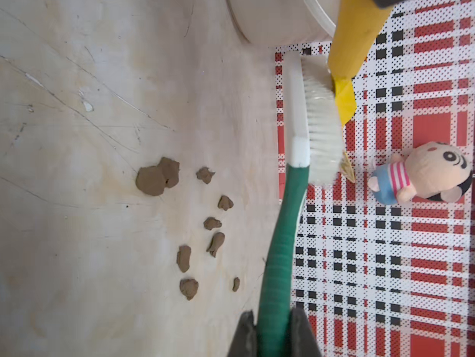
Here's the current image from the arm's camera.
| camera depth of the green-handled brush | 12.6 cm |
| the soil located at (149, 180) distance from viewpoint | 22.7 cm |
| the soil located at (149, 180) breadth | 2.5 cm |
